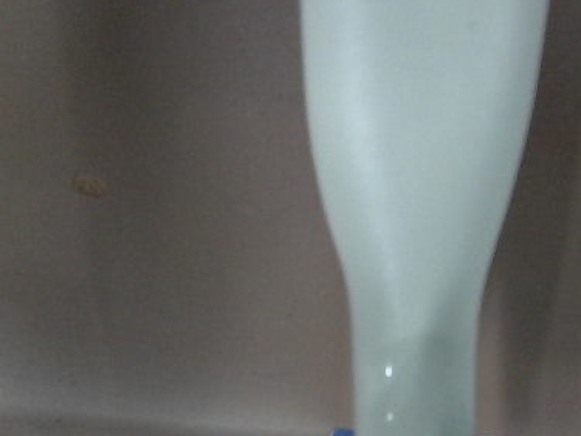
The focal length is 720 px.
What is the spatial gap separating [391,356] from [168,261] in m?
0.104

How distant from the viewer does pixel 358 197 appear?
5.32 inches

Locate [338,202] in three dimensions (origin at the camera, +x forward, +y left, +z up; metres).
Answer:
(0.139, -0.009, 0.003)

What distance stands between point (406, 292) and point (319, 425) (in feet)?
0.425

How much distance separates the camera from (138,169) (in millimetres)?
209

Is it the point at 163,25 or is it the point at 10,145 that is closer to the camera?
the point at 163,25

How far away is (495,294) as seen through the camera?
0.699 ft

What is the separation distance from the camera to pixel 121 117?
201 millimetres

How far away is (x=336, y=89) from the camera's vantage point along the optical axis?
134 millimetres

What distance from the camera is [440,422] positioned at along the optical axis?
134 mm

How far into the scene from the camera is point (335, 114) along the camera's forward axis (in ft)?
0.444

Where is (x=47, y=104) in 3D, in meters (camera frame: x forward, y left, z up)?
(0.203, 0.065, 0.030)

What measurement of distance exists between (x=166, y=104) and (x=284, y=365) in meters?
0.093

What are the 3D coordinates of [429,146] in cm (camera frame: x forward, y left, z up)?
(13.1, -2.6, 1.3)

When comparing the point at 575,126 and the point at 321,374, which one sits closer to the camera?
the point at 575,126

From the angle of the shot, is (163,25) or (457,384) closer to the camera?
(457,384)

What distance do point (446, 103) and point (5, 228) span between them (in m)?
0.149

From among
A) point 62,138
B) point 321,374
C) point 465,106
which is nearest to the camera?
point 465,106

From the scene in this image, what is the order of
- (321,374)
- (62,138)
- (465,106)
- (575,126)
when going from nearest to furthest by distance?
1. (465,106)
2. (575,126)
3. (62,138)
4. (321,374)

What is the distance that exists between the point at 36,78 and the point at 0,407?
12.6 cm

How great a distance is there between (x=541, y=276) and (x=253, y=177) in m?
0.090

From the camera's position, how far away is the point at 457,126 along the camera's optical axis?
0.429 feet

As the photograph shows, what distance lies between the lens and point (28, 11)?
0.191 m
